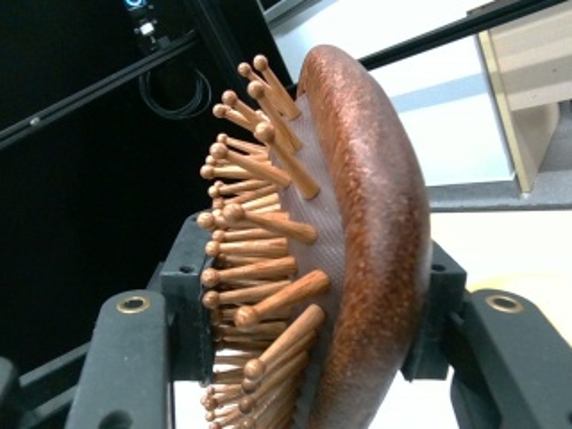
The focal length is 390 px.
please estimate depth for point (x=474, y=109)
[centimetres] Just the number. 134
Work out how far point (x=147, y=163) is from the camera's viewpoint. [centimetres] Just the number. 136
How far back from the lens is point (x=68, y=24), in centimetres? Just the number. 115
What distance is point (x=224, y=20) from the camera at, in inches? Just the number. 54
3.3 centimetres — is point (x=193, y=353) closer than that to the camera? No
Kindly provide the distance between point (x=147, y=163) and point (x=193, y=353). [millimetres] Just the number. 1380
